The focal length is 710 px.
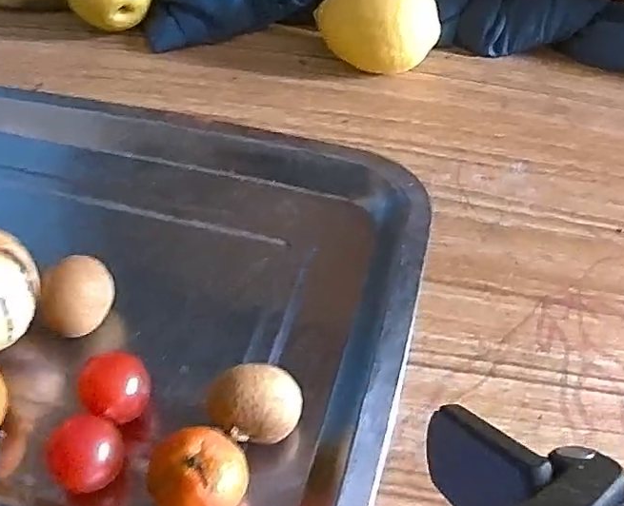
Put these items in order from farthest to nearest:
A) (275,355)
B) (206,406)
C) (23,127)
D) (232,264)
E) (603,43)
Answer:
(603,43), (23,127), (232,264), (275,355), (206,406)

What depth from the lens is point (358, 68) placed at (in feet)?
1.207

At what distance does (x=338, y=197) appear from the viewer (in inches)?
12.05

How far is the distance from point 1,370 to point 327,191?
0.154m

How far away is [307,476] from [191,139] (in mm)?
164

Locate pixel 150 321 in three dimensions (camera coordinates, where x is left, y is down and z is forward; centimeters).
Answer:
(5.9, 2.5, 25.7)

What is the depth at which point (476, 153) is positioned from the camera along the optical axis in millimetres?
335

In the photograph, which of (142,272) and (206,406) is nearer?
(206,406)

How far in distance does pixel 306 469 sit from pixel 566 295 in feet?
0.425

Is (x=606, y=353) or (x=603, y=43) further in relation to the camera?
(x=603, y=43)

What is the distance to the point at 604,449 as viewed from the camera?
0.752 ft

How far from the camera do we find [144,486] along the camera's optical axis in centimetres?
21.1

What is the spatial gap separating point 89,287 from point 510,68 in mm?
271

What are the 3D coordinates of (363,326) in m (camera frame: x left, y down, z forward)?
(-0.019, 0.027, 0.257)

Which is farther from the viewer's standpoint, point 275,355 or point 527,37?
point 527,37

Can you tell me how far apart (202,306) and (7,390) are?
7.9cm

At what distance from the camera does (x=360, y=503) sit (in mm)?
200

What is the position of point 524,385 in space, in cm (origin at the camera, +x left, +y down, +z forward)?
(-7.8, 4.8, 24.7)

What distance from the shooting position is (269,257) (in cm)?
28.1

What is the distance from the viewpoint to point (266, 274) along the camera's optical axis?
0.905 feet

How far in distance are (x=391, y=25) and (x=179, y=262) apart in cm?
16.3

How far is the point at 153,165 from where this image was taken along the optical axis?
0.315 m

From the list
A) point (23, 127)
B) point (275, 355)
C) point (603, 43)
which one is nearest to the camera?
point (275, 355)
